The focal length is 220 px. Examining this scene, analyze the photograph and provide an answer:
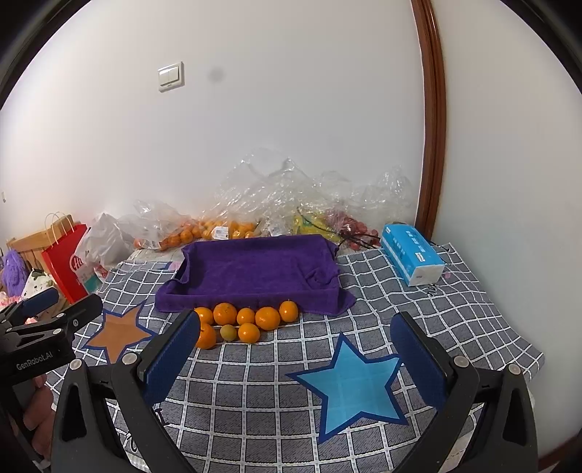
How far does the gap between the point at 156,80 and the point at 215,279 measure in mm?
643

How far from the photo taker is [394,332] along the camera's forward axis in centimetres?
10.0

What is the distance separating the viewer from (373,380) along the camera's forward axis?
0.26 m

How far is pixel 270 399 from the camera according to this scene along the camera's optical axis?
24.2 cm

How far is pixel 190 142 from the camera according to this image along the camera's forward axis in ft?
1.85

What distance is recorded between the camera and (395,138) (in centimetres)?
58.1

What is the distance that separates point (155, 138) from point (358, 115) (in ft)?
2.05

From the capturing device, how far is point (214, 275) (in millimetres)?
476

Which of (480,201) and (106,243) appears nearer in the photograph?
(480,201)

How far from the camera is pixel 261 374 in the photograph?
27.7cm

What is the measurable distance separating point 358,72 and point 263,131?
13.04 inches

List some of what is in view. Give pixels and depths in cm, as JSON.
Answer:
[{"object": "blue tissue pack", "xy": [411, 255], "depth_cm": 40.9}, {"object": "purple towel", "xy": [255, 269], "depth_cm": 49.2}]

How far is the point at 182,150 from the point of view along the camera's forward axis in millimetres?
572

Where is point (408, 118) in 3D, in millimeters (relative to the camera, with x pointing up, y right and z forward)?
(402, 350, 546)

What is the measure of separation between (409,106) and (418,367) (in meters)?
0.73

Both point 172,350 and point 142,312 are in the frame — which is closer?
point 172,350

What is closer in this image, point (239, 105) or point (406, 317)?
point (406, 317)

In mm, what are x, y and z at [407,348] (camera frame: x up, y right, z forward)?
(-45, 50, 84)
